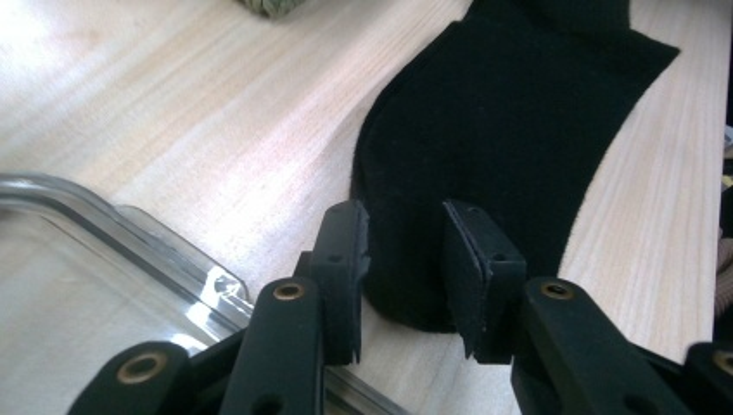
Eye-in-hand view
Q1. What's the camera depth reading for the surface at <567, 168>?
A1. 5 inches

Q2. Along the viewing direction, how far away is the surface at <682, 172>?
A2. 7 inches

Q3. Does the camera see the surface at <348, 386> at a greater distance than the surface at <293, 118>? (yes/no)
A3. No

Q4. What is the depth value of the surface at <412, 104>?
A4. 5 inches

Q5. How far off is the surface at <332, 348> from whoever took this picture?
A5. 3 inches

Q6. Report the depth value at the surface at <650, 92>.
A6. 8 inches

